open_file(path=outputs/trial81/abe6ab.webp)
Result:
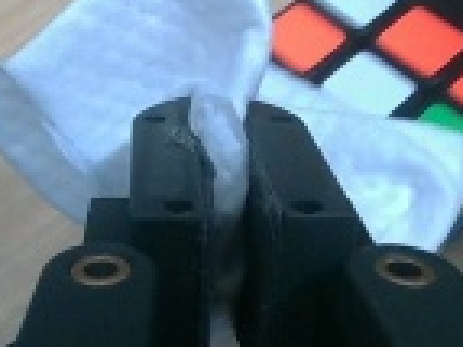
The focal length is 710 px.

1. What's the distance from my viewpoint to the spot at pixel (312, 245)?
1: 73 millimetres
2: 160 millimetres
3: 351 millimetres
1: 73 millimetres
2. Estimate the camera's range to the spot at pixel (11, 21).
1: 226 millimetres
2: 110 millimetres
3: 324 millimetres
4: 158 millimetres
1: 226 millimetres
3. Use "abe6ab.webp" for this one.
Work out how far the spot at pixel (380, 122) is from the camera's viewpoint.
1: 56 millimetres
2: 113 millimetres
2: 113 millimetres
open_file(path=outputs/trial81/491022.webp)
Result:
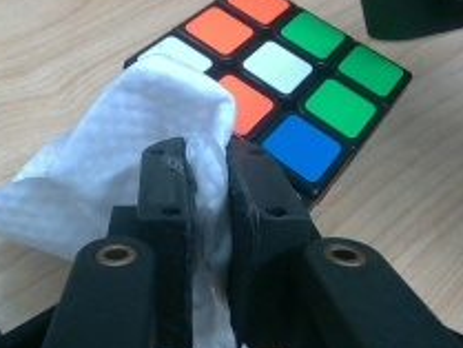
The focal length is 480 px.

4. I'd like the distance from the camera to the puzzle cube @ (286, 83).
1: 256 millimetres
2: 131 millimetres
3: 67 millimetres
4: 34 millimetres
2: 131 millimetres
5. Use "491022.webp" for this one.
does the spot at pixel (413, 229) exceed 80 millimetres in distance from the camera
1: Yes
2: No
1: Yes
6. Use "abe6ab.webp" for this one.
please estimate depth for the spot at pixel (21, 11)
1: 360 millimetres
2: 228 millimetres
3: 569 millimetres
2: 228 millimetres
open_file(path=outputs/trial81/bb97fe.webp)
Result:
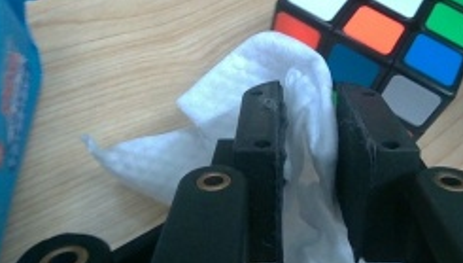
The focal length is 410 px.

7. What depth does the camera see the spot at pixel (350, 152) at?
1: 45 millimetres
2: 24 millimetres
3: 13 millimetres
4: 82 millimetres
4: 82 millimetres
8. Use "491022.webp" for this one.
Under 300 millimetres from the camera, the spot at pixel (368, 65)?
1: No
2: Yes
2: Yes
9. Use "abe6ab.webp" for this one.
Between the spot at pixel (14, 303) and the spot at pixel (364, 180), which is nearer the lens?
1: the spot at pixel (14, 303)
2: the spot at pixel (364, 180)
2: the spot at pixel (364, 180)
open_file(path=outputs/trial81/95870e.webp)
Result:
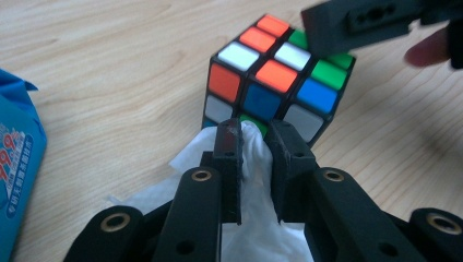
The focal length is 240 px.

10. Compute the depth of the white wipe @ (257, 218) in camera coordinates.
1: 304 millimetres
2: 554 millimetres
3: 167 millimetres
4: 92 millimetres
4: 92 millimetres
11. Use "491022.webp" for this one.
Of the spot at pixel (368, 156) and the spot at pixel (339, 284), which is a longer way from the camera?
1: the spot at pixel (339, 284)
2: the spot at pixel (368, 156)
2: the spot at pixel (368, 156)
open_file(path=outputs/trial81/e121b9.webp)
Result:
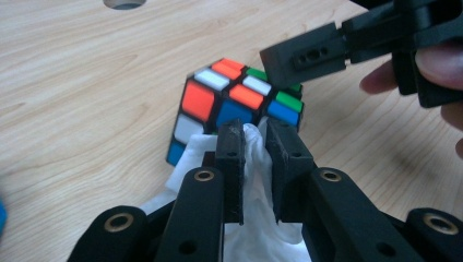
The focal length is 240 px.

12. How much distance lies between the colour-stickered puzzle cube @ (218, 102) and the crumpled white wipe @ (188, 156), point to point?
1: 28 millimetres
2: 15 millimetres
1: 28 millimetres
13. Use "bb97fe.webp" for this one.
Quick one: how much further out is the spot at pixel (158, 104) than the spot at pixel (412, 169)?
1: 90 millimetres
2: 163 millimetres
1: 90 millimetres
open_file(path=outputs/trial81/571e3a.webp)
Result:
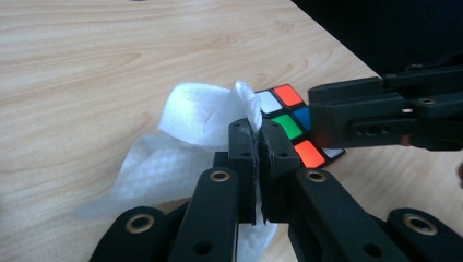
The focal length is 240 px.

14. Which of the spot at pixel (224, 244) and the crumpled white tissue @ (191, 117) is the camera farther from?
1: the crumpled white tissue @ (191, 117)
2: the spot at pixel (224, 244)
1: the crumpled white tissue @ (191, 117)
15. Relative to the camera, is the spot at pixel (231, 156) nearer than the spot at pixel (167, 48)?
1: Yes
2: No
1: Yes
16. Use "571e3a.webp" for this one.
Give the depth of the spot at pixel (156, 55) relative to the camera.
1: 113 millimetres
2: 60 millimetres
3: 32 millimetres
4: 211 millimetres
4: 211 millimetres
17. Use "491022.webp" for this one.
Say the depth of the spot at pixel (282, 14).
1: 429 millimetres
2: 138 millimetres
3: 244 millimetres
2: 138 millimetres
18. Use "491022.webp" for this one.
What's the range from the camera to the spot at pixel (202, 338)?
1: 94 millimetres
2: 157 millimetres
1: 94 millimetres
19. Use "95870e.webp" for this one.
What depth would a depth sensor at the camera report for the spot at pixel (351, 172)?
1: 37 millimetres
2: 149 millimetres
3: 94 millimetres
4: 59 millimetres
2: 149 millimetres
